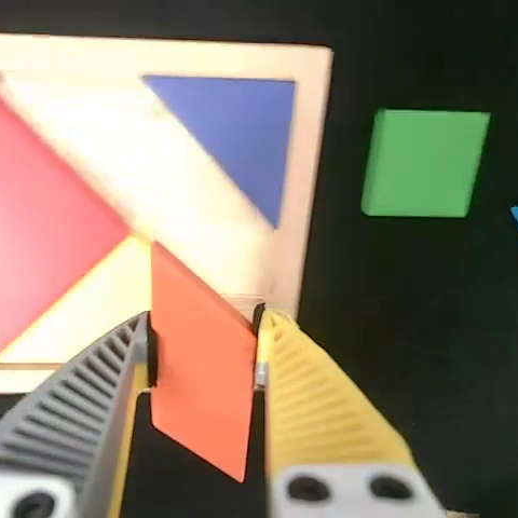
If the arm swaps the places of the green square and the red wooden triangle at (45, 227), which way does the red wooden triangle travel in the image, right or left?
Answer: right
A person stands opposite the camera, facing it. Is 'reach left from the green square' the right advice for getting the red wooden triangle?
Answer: no
